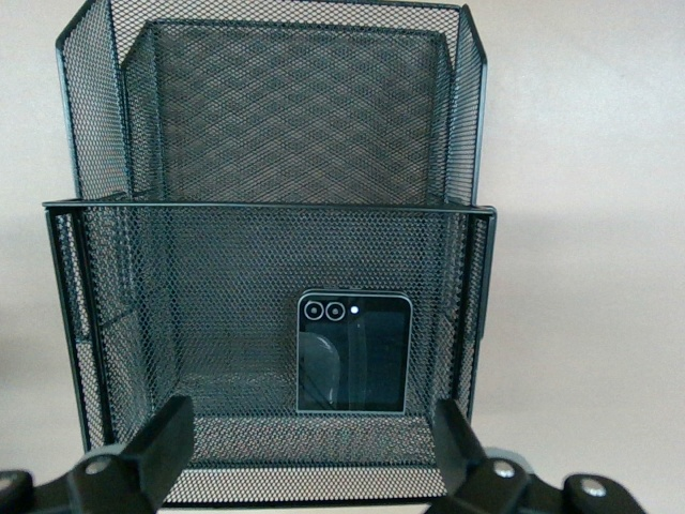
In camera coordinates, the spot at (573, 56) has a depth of 361 millimetres.
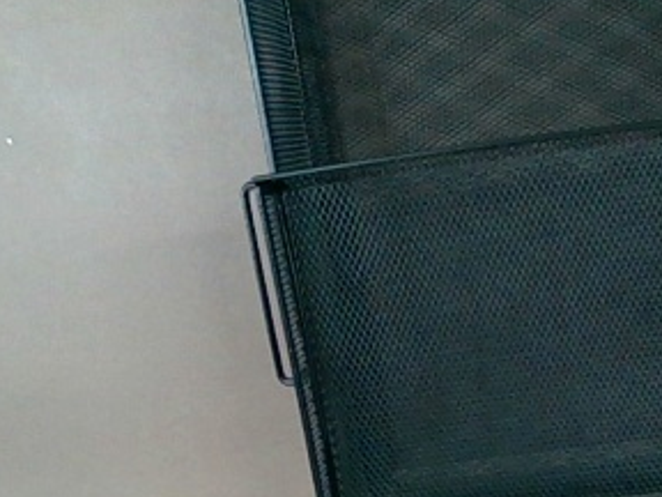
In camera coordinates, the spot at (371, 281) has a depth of 521 millimetres.
